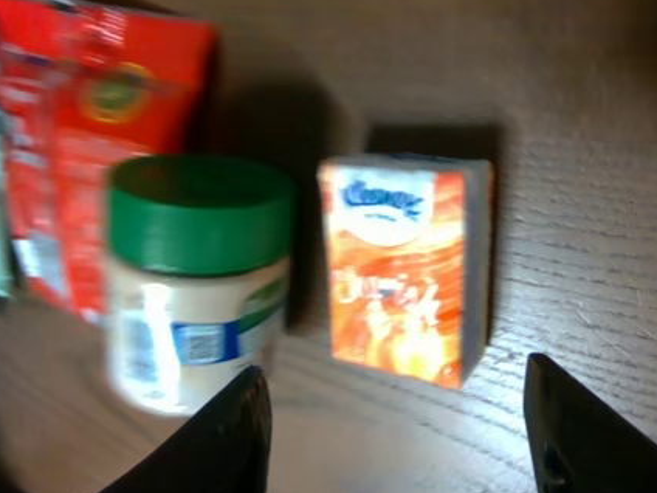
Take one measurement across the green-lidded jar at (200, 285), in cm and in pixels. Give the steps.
True span: about 6.1 cm
Opposite edges: (105, 283), (287, 287)
Span in the image = sqrt((287 - 105)^2 + (287 - 283)^2) = 182 px
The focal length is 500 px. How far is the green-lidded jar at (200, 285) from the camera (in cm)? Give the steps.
Distance = focal length * true span / span in the image = 500 * 6.1 / 182 = 16.8 cm
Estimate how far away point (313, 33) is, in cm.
18.7
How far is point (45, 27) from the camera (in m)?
0.219
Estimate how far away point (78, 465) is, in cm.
34.6
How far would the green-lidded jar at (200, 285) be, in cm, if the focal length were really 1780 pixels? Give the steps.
Distance = focal length * true span / span in the image = 1780 * 6.1 / 182 = 59.7 cm
